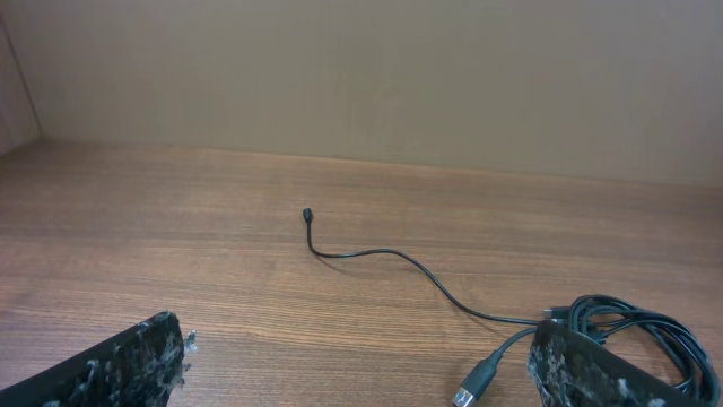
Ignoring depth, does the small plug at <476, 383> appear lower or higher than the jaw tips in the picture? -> Lower
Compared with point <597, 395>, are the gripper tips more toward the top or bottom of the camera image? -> Top
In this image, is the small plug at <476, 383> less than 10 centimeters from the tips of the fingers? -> No
